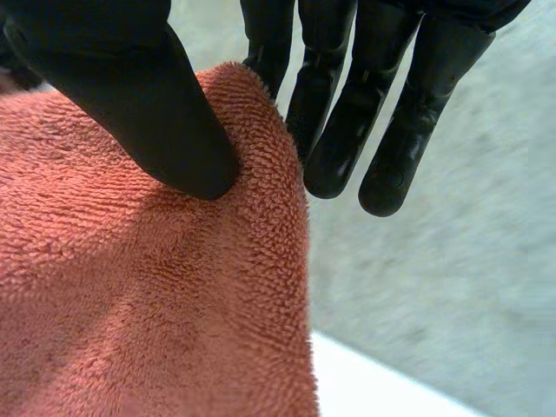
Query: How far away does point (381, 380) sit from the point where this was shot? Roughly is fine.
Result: It's roughly 52 centimeters from the lens.
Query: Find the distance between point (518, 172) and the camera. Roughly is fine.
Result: 51 centimeters from the camera.
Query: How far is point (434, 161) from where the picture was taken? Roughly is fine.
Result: That's 56 centimeters.
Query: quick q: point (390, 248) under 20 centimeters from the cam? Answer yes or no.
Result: No.
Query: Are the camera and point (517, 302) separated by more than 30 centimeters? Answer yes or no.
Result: Yes.
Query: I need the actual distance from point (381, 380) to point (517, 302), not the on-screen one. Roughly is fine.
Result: About 23 centimeters apart.
